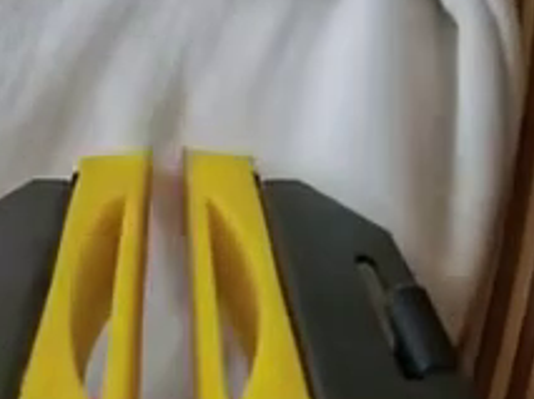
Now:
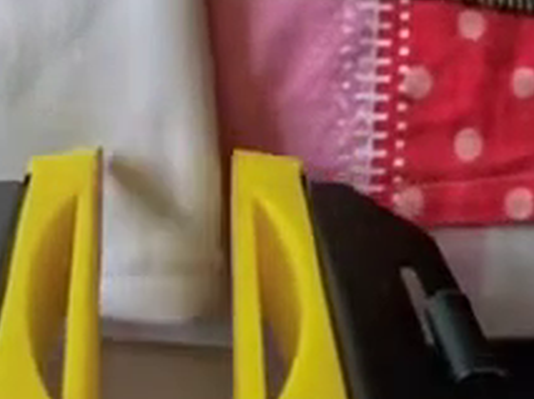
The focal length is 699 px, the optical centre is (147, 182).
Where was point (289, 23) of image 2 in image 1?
out of view
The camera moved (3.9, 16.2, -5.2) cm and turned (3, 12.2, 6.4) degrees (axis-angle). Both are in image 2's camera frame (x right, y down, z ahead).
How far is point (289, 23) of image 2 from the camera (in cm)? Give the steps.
In image 1: out of view, so can't triangulate
Depth by eye: about 17.1 cm
